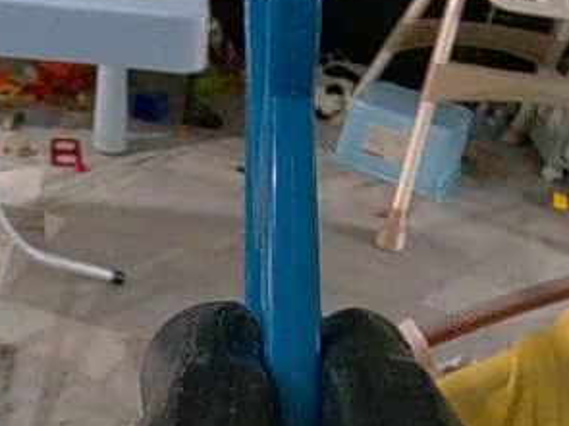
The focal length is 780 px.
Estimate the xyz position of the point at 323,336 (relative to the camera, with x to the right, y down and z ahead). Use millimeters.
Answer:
(4, 13, 83)

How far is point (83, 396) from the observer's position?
1.184m

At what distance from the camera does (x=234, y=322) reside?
0.277 feet

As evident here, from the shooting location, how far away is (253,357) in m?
0.079

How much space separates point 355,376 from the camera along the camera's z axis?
0.076 m

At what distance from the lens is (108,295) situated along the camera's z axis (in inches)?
55.39

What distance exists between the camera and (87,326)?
1324 mm

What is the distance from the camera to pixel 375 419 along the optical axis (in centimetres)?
7.0

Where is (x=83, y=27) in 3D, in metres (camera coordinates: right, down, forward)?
(-0.144, -0.131, 0.562)

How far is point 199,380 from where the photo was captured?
7.2 centimetres

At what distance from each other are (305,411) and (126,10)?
1.729 ft

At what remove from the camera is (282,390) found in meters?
0.077

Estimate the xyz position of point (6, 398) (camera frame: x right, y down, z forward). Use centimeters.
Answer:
(-42.9, 28.4, 115.1)
